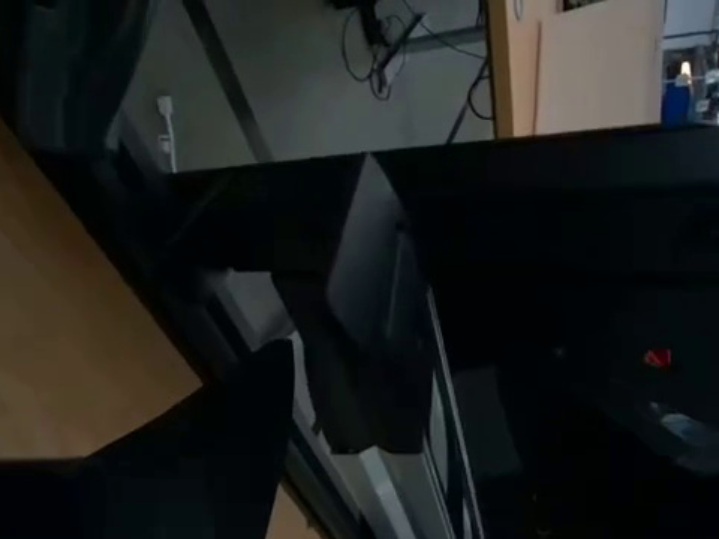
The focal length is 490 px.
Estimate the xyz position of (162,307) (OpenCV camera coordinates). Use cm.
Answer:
(-6.8, 1.3, 16.5)

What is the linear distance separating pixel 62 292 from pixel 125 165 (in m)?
0.042

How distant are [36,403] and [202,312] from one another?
0.055m

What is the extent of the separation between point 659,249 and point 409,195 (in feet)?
0.194

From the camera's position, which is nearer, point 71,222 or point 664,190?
point 664,190

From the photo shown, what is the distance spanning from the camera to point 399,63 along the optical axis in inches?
90.84

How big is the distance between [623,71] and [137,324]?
1.121 metres

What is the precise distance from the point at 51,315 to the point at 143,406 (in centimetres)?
4.7

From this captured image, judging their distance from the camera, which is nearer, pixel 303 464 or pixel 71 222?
pixel 71 222

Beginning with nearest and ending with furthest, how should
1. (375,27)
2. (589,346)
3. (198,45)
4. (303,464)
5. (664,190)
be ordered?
(664,190), (589,346), (303,464), (198,45), (375,27)

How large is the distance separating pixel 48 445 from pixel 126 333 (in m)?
0.039

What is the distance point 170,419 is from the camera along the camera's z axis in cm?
6.6

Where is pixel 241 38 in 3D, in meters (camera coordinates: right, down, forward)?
(-0.336, -0.660, 1.372)

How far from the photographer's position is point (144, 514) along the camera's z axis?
4.4 cm

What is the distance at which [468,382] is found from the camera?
5.79 inches

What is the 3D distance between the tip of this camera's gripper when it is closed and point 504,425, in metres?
0.070

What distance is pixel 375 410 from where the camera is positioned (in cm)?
7.4

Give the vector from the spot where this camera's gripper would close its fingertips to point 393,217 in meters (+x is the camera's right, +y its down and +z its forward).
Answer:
(-0.001, -0.030, -0.019)

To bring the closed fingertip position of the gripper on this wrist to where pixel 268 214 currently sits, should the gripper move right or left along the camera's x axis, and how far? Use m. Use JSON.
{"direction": "left", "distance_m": 0.036}

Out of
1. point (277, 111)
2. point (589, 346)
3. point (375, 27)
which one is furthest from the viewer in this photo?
point (375, 27)

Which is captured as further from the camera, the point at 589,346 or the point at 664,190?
the point at 589,346

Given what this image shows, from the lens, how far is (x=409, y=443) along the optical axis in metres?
0.076

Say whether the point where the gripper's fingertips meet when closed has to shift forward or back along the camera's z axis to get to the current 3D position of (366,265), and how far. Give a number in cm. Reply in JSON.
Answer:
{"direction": "back", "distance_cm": 3.1}

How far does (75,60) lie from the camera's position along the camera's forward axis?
10.8 centimetres

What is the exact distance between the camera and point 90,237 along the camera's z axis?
0.478ft

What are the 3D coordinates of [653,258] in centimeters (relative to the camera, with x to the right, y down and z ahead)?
(6.7, -0.3, 11.1)

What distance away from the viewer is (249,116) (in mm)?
1425
